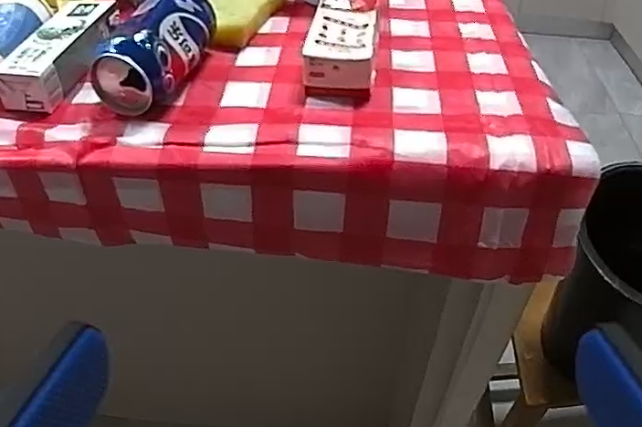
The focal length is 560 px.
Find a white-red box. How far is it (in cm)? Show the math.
Position in the image: (342, 44)
Edges: (303, 43), (375, 48)
Span in the image = √((375 - 303)² + (48 - 43)²) = 72 px
Physical span ≈ 5.2 cm
Depth = focal length × physical span / span in the image = 560 × 5.2 / 72 = 40.4 cm
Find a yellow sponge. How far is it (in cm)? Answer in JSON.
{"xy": [249, 7], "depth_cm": 47.0}
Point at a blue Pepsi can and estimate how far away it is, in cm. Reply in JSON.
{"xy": [158, 48], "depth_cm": 36.5}
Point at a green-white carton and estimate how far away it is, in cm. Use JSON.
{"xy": [53, 57], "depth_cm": 38.7}
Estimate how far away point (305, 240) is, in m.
0.377
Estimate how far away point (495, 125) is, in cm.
37.7
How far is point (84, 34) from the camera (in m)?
0.421
